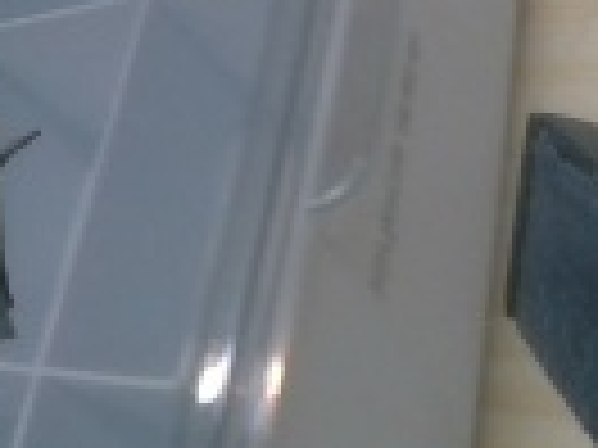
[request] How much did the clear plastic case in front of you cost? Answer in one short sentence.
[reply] I can't tell the case's price from the photo.
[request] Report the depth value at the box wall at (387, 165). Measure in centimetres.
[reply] ~15 centimeters.
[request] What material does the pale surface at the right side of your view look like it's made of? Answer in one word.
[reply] Wood
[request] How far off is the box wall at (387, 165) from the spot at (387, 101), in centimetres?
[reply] ~1 centimeter.
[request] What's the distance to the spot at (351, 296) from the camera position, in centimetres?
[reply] ~14 centimeters.
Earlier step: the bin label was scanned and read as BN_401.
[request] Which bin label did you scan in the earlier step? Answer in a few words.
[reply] Bin label BN_401
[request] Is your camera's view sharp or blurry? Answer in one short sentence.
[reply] The view is blurry, with little fine detail.
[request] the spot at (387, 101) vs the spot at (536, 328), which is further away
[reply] The spot at (387, 101).
